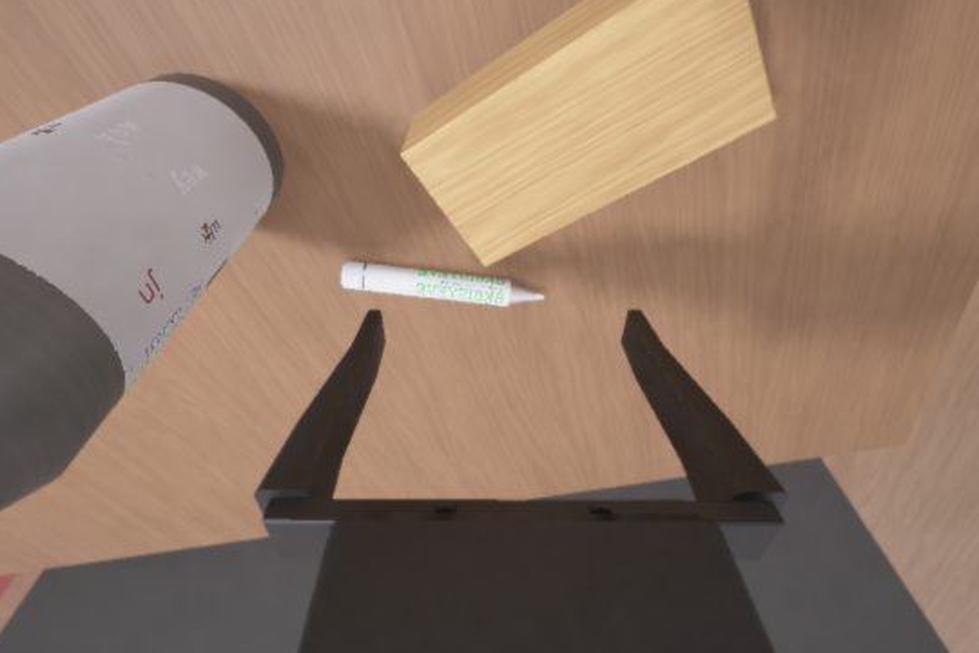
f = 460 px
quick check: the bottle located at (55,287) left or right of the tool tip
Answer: left
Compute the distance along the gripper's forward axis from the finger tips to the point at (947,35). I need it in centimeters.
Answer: 7.1 cm
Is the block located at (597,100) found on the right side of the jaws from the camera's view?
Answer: yes
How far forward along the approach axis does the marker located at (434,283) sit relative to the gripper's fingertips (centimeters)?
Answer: 6.4 cm
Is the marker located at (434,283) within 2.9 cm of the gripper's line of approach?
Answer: no
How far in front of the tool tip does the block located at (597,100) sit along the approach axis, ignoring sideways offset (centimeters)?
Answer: 2.4 cm
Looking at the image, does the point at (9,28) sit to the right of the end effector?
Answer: no
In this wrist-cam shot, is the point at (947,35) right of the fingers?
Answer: yes
